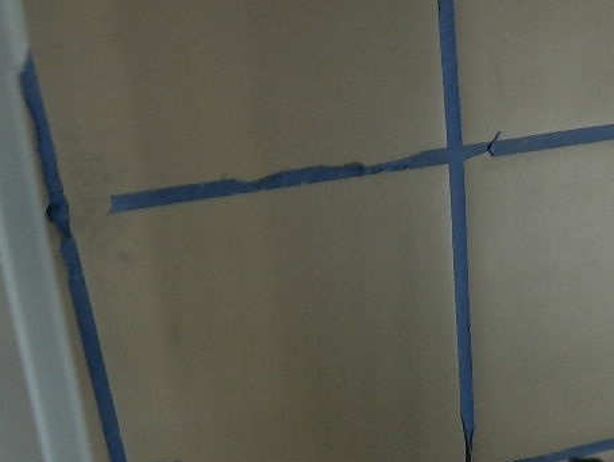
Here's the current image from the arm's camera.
> i need the depth for the spot at (145, 319)
Report lengths in metres. No need to be exact. Leave out the unit.
0.39
> Guess how far the spot at (348, 127) is from the lens. Report lengths in metres. No need to be exact. Leave out the unit.
0.38
> Measure how far the spot at (451, 408) and the spot at (85, 342) are from each other. Report lengths in metres. No need to be exact. Leave out the unit.
0.25
